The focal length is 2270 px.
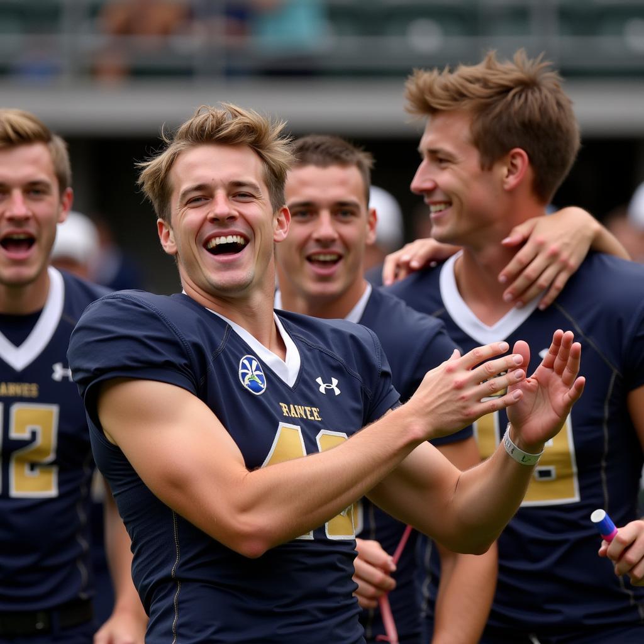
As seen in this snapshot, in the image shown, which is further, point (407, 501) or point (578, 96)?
point (578, 96)

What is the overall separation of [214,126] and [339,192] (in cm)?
251

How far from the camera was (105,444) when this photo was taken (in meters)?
5.77

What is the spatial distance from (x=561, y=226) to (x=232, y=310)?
6.70ft

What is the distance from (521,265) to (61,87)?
65.6 ft

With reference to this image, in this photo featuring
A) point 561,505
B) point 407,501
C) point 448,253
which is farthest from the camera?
point 448,253

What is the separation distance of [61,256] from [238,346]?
8696mm

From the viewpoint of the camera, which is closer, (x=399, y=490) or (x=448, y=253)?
(x=399, y=490)

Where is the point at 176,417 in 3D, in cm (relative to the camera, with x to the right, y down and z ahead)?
(-34, 23, 537)

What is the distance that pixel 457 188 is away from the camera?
318 inches

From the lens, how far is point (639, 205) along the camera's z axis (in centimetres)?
1552

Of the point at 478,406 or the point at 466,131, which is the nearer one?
the point at 478,406

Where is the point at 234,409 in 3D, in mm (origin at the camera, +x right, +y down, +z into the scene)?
(-219, 219, 5664)

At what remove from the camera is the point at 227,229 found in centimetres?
614

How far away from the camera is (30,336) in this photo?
341 inches

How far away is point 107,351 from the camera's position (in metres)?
5.47

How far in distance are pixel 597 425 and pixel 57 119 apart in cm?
2041

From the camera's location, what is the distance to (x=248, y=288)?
6113 millimetres

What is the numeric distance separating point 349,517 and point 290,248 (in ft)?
9.41

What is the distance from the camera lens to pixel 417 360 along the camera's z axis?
303 inches

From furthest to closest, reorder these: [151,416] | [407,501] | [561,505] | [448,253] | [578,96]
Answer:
[578,96] → [448,253] → [561,505] → [407,501] → [151,416]

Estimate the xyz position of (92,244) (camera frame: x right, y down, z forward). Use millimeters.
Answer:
(-1713, -574, 16937)

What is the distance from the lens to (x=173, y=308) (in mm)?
5770
